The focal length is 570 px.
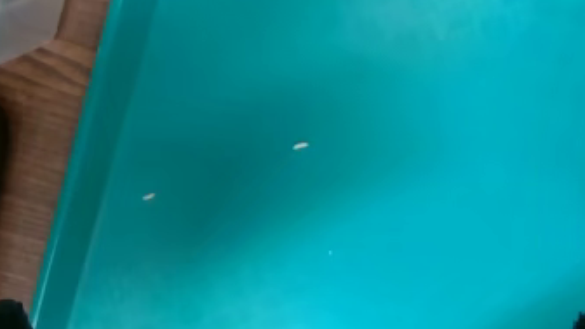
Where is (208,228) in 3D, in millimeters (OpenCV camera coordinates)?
(-40, 30, 274)

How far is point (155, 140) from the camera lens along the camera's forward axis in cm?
26.1

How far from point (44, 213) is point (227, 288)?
0.312 feet

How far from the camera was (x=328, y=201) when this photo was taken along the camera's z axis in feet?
0.889

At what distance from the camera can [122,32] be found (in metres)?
0.240

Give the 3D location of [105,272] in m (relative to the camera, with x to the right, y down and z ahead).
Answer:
(-0.091, 0.052, 0.280)

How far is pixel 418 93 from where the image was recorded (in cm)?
25.7

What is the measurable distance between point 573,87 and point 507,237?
0.257 feet

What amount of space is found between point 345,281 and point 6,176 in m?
0.170

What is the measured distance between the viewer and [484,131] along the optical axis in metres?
0.263

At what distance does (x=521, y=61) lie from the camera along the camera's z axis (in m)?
0.254

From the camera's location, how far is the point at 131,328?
28.9 cm

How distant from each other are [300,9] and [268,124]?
0.054m

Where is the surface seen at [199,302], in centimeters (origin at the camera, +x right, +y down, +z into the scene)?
(-4.6, 6.8, 28.5)

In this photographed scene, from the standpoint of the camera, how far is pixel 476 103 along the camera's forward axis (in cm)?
25.9

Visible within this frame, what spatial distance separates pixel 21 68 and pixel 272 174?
0.123m

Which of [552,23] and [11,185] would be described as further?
[11,185]

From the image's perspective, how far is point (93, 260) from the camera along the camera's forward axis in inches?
10.93

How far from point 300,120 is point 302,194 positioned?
0.035 meters

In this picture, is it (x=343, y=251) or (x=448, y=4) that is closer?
(x=448, y=4)

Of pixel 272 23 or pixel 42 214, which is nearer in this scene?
pixel 272 23
